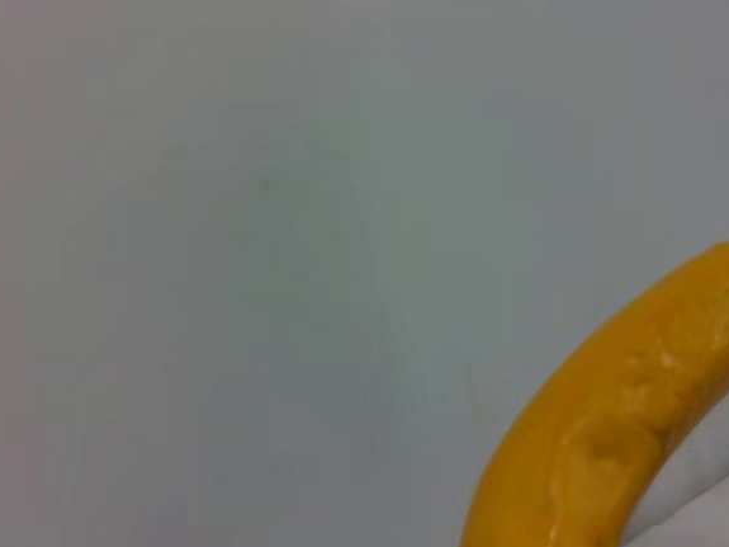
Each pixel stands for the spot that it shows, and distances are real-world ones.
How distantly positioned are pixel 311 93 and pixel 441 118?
7.8 centimetres

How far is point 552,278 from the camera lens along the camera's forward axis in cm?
45.4

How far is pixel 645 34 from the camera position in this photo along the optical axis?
0.468 meters

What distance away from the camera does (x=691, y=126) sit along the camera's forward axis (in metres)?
0.480

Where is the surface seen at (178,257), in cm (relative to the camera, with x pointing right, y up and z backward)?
(-9.0, 0.8, -37.1)

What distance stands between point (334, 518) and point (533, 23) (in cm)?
29.6

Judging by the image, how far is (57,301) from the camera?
36.1 centimetres

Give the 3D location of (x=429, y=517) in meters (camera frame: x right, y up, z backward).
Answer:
(0.035, -0.133, -0.427)

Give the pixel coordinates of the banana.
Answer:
(602, 439)

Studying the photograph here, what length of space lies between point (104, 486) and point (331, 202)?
0.586ft

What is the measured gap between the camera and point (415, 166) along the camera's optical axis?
42.3cm

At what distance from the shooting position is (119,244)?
1.206ft

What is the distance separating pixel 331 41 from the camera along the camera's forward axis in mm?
398

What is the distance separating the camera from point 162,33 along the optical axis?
1.199 feet

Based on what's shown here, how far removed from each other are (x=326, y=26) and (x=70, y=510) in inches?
10.62
